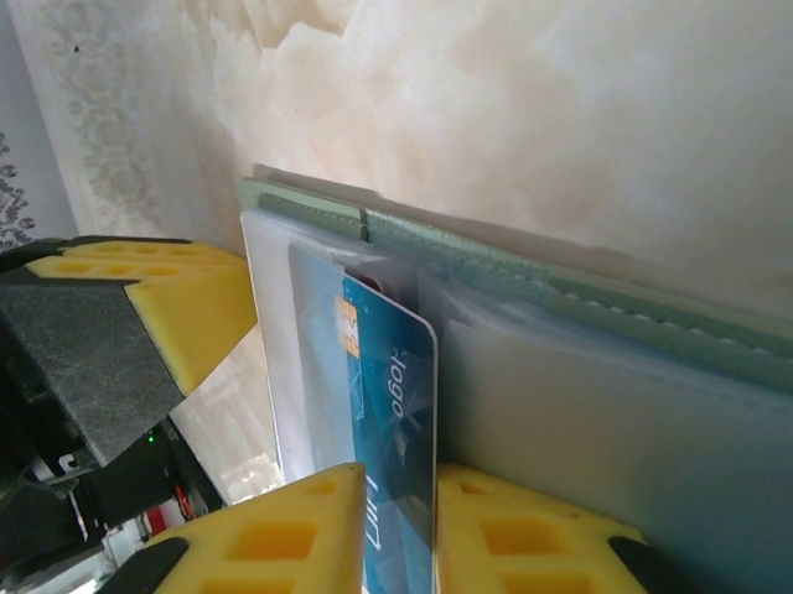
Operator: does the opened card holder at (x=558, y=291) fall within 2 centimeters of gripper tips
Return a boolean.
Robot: false
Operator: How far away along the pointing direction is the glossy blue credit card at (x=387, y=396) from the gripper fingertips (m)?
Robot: approx. 0.005 meters
